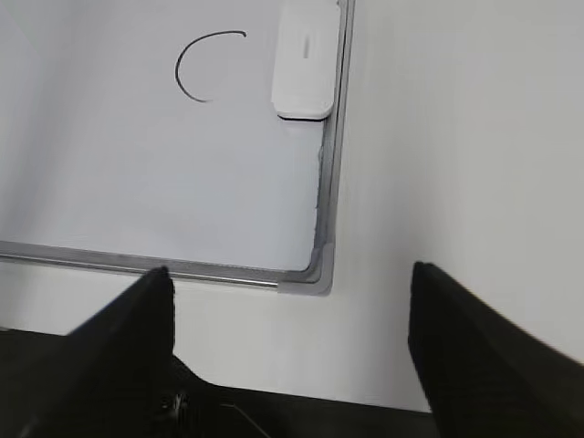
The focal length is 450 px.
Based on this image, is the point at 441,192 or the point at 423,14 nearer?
the point at 441,192

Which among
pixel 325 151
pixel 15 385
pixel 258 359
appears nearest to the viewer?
pixel 15 385

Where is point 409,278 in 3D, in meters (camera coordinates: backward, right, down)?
(-0.405, 0.104, 0.069)

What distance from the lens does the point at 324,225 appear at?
41.5 centimetres

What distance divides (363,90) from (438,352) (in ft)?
1.292

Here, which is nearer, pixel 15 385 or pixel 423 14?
pixel 15 385

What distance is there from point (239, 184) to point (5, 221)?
0.233 meters

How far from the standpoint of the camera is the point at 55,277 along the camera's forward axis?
42.6 centimetres

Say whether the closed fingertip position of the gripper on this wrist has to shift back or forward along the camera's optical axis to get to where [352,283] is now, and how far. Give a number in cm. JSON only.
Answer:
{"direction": "forward", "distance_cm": 28.6}

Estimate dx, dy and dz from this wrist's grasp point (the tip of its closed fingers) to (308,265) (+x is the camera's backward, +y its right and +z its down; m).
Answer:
(-0.284, 0.014, 0.032)

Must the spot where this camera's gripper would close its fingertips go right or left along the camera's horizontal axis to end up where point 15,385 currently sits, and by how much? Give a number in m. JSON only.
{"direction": "left", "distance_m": 0.041}

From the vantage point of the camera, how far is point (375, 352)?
0.388 meters

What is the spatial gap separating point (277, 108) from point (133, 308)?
1.197 feet

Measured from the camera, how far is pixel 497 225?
0.413 meters

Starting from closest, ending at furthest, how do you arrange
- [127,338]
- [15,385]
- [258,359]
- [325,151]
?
[15,385], [127,338], [258,359], [325,151]

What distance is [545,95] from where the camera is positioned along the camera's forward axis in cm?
44.8

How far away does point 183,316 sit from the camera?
1.340ft

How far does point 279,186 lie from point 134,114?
0.174 metres

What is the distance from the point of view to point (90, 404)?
73 mm

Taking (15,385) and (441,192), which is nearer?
(15,385)

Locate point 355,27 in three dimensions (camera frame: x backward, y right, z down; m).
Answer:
(-0.486, 0.066, -0.188)

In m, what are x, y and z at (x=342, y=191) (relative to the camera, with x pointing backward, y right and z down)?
(-0.433, 0.047, -0.011)

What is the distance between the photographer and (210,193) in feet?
1.432

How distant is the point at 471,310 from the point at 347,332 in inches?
12.40

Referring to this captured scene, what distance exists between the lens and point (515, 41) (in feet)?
1.533

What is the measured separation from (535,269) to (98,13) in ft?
1.721

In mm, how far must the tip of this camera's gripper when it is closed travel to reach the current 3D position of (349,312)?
292
